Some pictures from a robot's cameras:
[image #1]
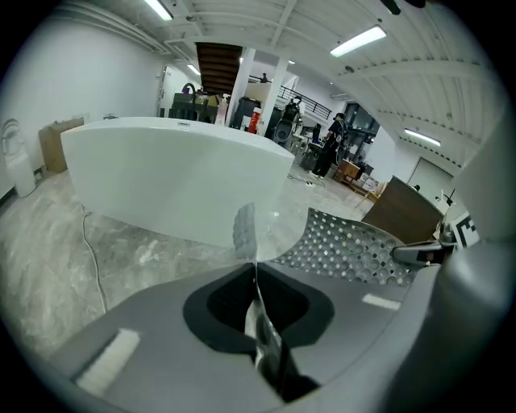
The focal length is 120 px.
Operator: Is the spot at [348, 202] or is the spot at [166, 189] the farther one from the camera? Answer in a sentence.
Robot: The spot at [348, 202] is the more distant one.
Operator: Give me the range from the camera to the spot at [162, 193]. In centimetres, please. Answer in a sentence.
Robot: Its depth is about 44.6cm.
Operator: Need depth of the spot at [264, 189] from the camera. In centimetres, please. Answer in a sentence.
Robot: It's about 47.8cm away.
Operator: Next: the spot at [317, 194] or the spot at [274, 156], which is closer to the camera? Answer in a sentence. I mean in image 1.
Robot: The spot at [274, 156] is in front.
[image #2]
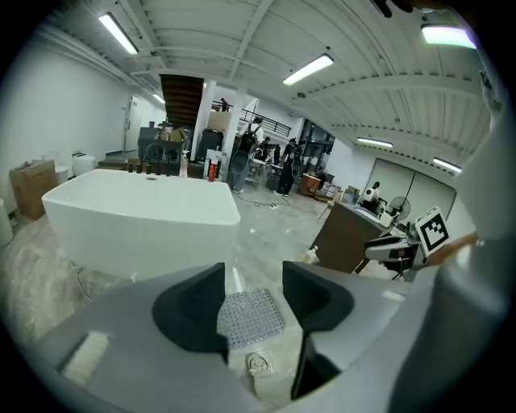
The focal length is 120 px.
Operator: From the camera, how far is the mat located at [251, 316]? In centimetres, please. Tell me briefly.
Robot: Estimated at 62.9cm.
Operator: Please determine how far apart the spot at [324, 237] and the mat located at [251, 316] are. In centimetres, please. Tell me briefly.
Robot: Around 89.7cm.
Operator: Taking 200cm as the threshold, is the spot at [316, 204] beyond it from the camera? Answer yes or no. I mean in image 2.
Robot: Yes
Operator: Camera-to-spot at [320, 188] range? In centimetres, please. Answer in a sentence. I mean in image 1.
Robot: I'd estimate 227.7cm.
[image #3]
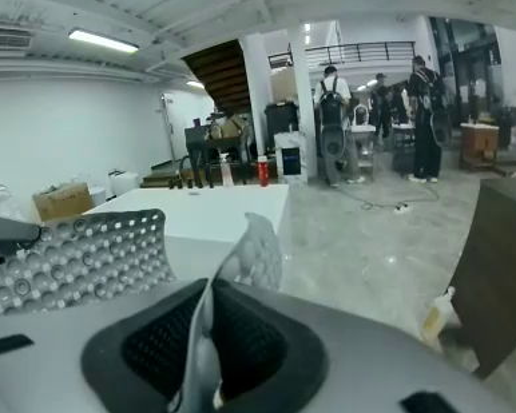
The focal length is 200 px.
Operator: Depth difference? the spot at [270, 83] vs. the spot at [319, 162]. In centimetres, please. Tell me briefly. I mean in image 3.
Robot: Estimated 107.8cm.
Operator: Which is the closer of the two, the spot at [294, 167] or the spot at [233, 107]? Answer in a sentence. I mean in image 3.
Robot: Pretty sure it's the spot at [294, 167].
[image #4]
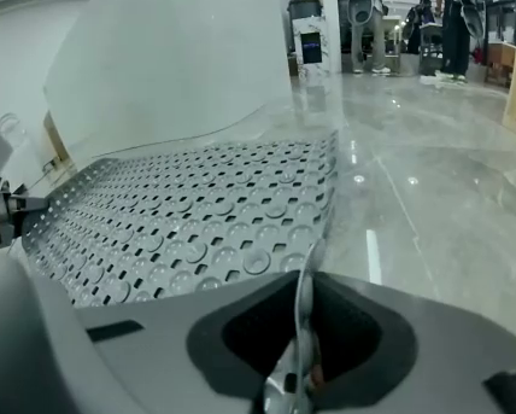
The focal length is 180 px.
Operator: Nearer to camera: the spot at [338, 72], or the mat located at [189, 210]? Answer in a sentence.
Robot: The nearer one is the mat located at [189, 210].
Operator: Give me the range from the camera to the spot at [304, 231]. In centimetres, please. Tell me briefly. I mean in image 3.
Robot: Maybe 190.9cm.
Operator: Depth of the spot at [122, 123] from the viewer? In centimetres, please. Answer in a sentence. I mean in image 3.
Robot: Its depth is about 331.2cm.
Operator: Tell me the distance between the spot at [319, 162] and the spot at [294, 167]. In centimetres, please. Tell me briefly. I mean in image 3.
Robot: Best guess: 73.5cm.
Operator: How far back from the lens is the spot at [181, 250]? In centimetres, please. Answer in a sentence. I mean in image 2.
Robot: The camera is 56.3cm from the spot at [181, 250].
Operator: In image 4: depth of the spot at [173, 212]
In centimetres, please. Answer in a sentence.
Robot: I'd say 21.9cm.
